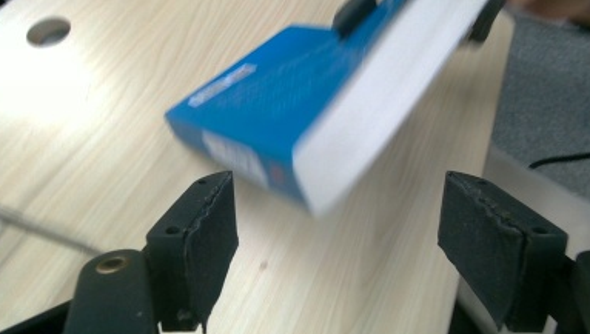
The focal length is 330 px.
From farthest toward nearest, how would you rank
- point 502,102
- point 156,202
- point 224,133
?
point 502,102 > point 156,202 > point 224,133

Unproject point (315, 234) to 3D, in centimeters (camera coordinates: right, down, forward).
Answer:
(1.7, 5.8, 28.6)

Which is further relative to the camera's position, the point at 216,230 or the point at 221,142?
the point at 221,142

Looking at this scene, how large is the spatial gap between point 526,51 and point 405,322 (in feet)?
4.45

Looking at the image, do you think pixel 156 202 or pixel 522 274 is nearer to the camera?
pixel 522 274

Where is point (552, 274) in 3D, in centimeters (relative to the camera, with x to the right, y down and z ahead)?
(5.1, 2.1, 6.3)

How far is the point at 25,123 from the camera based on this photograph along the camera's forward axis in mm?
350

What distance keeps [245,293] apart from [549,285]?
0.767 ft

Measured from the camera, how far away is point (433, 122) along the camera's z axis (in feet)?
1.11

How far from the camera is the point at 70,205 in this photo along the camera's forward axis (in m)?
0.31

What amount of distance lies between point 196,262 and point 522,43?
1539mm

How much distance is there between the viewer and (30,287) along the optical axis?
273mm

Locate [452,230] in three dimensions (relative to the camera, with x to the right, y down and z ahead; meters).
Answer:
(0.044, 0.018, 0.092)

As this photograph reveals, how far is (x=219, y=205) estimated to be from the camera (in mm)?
83

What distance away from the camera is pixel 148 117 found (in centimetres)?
34.9

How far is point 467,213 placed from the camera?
3.30 inches

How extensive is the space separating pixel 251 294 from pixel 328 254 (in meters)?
0.07

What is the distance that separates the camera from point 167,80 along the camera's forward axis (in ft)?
1.22

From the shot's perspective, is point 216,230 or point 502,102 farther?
point 502,102

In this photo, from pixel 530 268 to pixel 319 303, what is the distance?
8.54 inches

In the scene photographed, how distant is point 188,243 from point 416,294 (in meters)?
0.24

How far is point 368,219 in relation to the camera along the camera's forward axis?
29.1 centimetres

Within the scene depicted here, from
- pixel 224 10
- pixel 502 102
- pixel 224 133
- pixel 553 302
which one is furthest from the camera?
pixel 502 102
